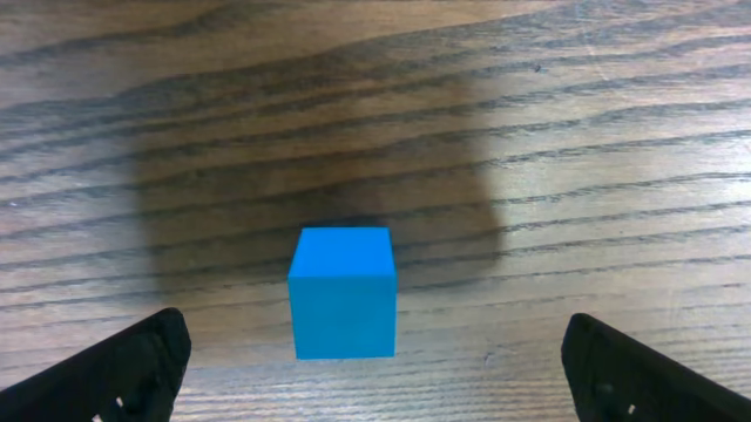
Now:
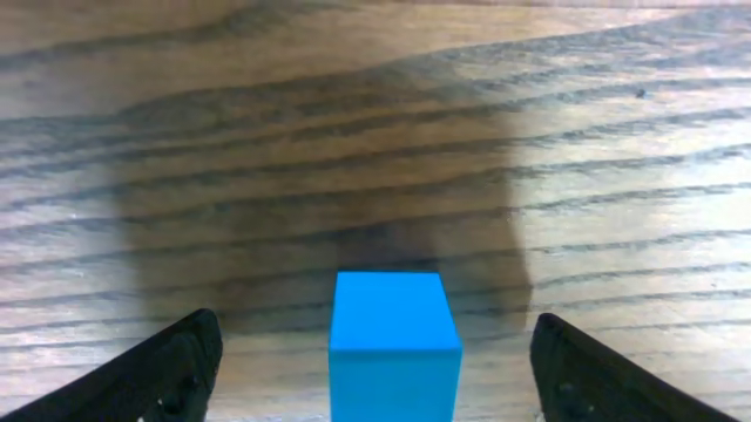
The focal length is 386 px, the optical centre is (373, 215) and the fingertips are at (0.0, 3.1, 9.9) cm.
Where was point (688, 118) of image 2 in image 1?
[578, 88]
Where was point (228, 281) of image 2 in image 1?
[210, 239]
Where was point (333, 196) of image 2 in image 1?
[295, 161]
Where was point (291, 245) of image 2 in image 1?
[262, 205]
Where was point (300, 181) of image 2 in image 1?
[267, 149]
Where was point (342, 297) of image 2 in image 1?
[303, 246]
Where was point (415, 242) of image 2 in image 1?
[365, 200]
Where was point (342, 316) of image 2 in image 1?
[302, 258]
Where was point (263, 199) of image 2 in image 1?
[236, 166]
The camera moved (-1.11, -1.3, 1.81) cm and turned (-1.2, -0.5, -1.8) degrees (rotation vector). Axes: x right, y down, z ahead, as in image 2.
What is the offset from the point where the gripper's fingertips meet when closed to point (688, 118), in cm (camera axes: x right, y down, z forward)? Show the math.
Same point in image 1: (578, 88)
Lens distortion: small
Corrected for the turn = (578, 88) rotated by (1.2, 0.5, 1.8) degrees = (588, 85)
Disparity in x = 588 - 688 = -100 px
Pixels from centre = 588 - 373 = 215 px
Depth = (focal length · move right - pixels from centre · move ahead) / disparity = (386 · (-1.11) - 215 · 1.81) / (-100) = (-428.46 - 389.15) / (-100) = -817.61 / (-100) = 8.2 cm
Right of the camera = (x - centre x) · depth / focal length = (688 - 373) · 8.2 / 386 = 6.7 cm
Down from the camera = (y - centre y) · depth / focal length = (118 - 215) · 8.2 / 386 = -2.1 cm
From the fingertips = (right, down, depth) - fingertips = (6.7, -2.1, 8.2) - (0.0, 3.1, 9.9) = (6.7, -5.2, -1.7) cm
Between the fingers? no
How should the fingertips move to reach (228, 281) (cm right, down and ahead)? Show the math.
Same point in image 1: (210, 239)
Lens distortion: small
Corrected for the turn = (210, 239) rotated by (1.2, 0.5, 1.8) degrees = (214, 226)
Disparity in y = 226 - 281 = -55 px
Pixels from centre = 226 - 215 = 11 px
Depth = (focal length · move down - pixels from centre · move ahead) / disparity = (386 · (-1.3) - 11 · 1.81) / (-55) = (-501.8 - 19.91) / (-55) = -521.71 / (-55) = 9.5 cm
Right of the camera = (x - centre x) · depth / focal length = (228 - 373) · 9.5 / 386 = -3.6 cm
Down from the camera = (y - centre y) · depth / focal length = (281 - 215) · 9.5 / 386 = 1.6 cm
From the fingertips = (right, down, depth) - fingertips = (-3.6, 1.6, 9.5) - (0.0, 3.1, 9.9) = (-3.6, -1.5, -0.4) cm
Between the fingers? maybe
